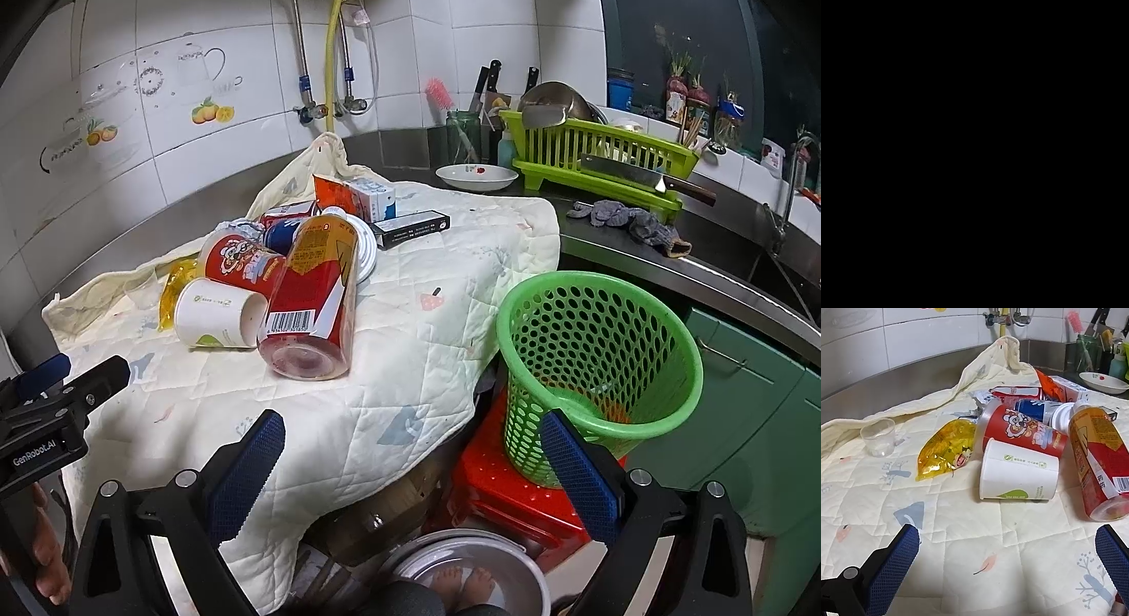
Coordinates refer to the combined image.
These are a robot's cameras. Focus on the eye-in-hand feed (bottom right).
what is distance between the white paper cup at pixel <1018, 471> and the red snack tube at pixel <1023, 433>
6.6 centimetres.
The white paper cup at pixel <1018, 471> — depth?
23.5 centimetres.
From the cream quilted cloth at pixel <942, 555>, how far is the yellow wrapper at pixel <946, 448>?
15.0 centimetres.
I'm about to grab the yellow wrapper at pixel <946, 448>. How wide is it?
5.9 centimetres.
